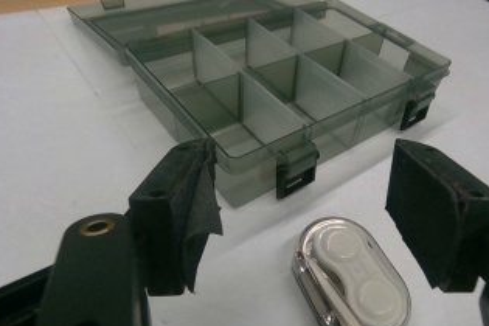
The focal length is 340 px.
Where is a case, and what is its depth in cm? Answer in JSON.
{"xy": [353, 286], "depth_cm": 15.0}
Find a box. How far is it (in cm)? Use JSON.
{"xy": [283, 79], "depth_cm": 23.8}
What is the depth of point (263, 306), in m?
0.16
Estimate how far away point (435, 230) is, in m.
0.08
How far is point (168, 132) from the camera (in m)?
0.23
